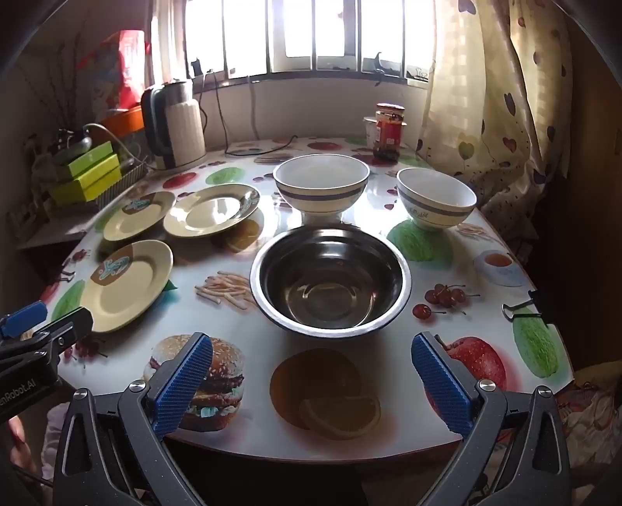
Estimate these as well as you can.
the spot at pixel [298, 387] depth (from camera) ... 155 mm
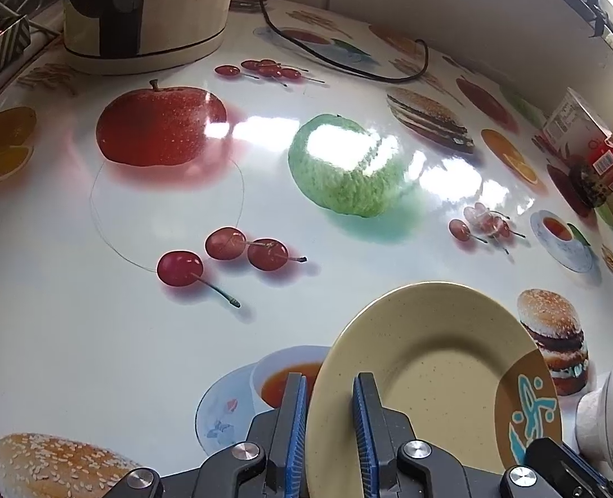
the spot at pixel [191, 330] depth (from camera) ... 135 mm
